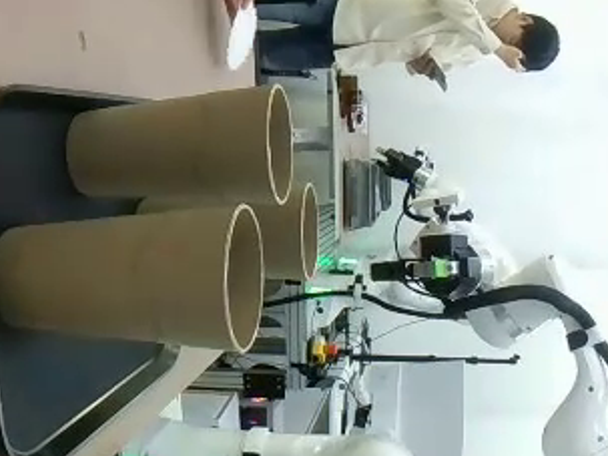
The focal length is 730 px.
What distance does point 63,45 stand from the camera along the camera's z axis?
537 millimetres

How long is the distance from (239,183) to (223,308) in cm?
13.5

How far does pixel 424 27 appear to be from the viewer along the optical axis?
2363mm

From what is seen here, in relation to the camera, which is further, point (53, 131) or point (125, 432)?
point (125, 432)

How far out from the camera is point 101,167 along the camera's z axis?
51.7 centimetres

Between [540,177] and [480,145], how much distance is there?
1.071 feet

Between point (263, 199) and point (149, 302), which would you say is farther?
point (263, 199)

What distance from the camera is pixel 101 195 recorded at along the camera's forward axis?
1.785 feet

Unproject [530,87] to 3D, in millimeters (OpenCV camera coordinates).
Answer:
(1046, -657, 3223)

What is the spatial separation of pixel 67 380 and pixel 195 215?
212 mm

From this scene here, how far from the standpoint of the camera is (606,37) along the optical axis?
10.289ft

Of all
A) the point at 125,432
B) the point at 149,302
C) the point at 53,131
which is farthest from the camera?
the point at 125,432

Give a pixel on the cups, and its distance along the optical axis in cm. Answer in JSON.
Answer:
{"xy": [143, 276], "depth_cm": 38.9}

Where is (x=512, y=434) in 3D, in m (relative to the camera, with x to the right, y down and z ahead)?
(1.078, 1.013, 3.495)

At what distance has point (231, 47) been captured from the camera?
1025mm

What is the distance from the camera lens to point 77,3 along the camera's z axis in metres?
0.56

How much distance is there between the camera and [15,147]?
1.494 feet

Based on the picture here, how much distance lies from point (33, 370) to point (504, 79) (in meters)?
3.06
